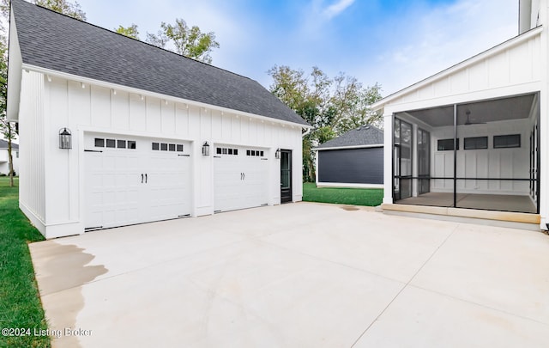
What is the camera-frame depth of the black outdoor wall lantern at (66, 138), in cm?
492.6
